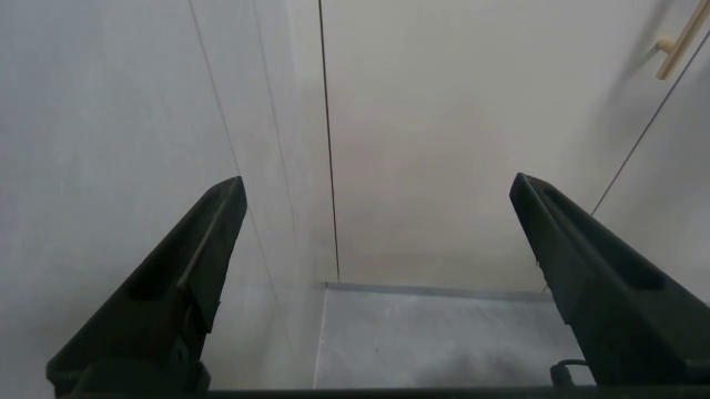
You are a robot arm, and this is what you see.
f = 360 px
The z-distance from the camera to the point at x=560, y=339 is 73.8 cm.
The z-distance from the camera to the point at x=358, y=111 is 45.5 cm.
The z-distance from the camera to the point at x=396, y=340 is 72.9 cm.
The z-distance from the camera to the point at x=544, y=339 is 73.8 cm.
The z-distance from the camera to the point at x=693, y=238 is 53.6 cm.
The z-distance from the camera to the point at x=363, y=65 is 41.4 cm.
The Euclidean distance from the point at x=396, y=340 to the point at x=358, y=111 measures 48.4 cm.
